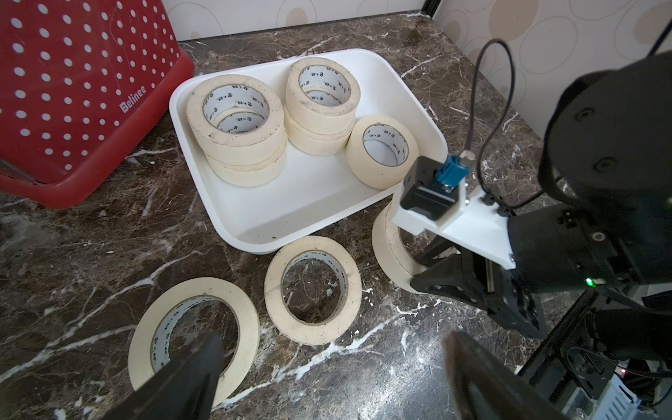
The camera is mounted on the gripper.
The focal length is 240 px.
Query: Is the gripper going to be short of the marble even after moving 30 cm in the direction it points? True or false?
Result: false
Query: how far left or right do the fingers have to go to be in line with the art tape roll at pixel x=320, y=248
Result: left 1.6 cm
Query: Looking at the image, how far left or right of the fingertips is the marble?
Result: left 28.1 cm
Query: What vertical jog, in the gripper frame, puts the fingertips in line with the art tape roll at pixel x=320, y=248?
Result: down 8.7 cm
